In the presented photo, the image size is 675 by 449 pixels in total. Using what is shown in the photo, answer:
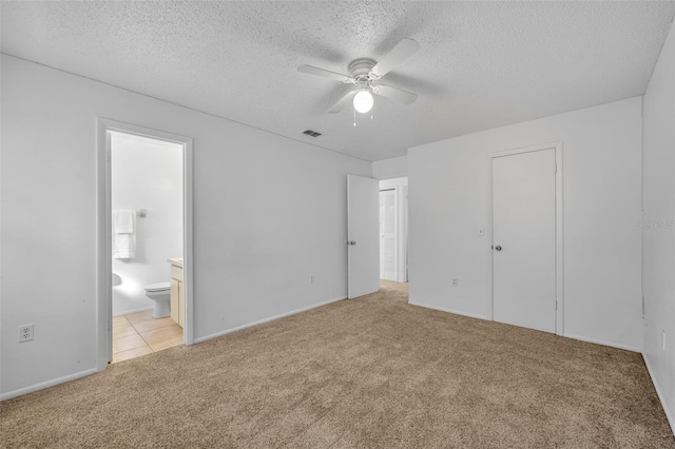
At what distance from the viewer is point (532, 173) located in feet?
10.7

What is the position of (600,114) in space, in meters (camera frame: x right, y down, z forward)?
(2.61, -1.09, 2.83)

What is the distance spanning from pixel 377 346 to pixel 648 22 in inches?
118

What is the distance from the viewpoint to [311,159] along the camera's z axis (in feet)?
13.7

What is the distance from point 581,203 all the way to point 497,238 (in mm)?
886

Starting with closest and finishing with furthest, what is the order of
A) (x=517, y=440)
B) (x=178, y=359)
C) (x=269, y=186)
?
(x=517, y=440) < (x=178, y=359) < (x=269, y=186)

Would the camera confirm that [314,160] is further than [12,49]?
Yes

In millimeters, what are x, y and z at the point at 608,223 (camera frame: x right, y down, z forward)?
(2644, -5, 2791)

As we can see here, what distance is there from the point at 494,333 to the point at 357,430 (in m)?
2.17

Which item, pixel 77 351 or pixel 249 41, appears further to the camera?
pixel 77 351

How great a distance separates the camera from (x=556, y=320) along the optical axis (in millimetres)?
3092

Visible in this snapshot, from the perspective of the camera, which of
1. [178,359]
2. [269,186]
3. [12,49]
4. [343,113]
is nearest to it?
[12,49]

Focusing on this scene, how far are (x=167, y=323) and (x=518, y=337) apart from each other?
4.10m

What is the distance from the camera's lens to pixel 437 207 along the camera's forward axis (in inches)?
159

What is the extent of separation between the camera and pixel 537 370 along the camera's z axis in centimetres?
233

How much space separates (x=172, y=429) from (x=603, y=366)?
327 centimetres

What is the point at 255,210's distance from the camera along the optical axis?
11.4 ft

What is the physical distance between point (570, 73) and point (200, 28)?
8.82ft

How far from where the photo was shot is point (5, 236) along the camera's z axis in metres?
1.99

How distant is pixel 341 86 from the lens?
2443 mm

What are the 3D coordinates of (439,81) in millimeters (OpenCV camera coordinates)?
(844, -1185, 2367)

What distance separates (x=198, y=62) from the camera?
2.08 m

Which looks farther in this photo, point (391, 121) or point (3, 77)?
point (391, 121)
